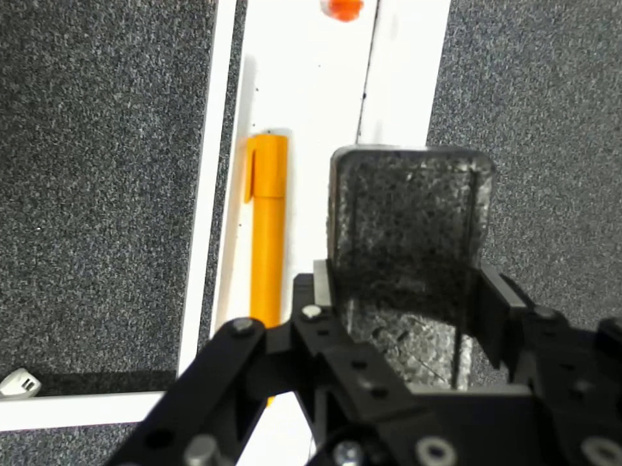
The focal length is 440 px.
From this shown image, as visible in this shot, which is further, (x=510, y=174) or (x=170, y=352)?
(x=510, y=174)

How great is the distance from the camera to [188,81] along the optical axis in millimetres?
921

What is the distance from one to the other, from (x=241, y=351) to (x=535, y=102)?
138.8cm

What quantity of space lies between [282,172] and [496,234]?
122.3 cm

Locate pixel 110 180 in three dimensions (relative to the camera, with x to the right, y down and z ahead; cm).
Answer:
(-40.7, -10.6, 90.2)

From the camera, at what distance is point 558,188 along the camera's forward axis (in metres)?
1.354

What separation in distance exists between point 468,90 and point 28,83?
3.313 ft

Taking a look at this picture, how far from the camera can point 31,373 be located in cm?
91.1

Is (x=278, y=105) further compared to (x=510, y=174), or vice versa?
(x=510, y=174)

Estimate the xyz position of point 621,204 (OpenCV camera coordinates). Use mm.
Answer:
(1025, -93, 1465)

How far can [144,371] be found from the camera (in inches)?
39.21

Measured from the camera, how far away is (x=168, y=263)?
0.971 metres

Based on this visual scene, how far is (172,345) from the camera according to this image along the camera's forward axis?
1.007 metres

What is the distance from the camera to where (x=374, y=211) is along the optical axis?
151mm

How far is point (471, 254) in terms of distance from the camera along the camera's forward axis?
0.153 m

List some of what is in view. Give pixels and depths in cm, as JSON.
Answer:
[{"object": "long white tray", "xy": [308, 84], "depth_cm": 22.2}]

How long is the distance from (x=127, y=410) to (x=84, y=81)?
2.164 feet

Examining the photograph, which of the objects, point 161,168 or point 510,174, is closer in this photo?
point 161,168
